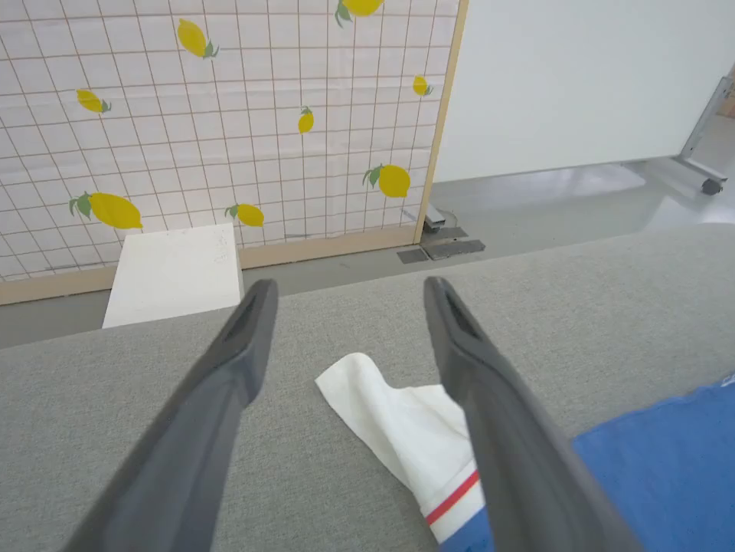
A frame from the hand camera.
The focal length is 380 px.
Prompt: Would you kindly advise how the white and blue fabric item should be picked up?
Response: Pinch a raised fold of the fabric gently between the fingers and lift it slowly, as it is soft and will change shape.

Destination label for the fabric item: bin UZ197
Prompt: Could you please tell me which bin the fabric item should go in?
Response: The fabric item should go in bin UZ197.

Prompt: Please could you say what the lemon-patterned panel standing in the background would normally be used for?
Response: A standing panel like that is normally used to divide a space or block the view.

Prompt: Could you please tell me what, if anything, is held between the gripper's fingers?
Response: The gripper's fingers are open, and nothing appears to be held between them.

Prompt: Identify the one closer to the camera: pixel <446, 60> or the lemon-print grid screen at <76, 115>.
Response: The lemon-print grid screen at <76, 115>.

